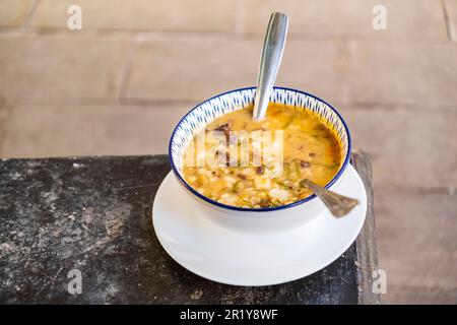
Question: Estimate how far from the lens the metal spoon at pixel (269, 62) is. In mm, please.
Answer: Its depth is about 739 mm.

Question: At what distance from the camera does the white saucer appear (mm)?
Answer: The white saucer sits about 668 mm away.

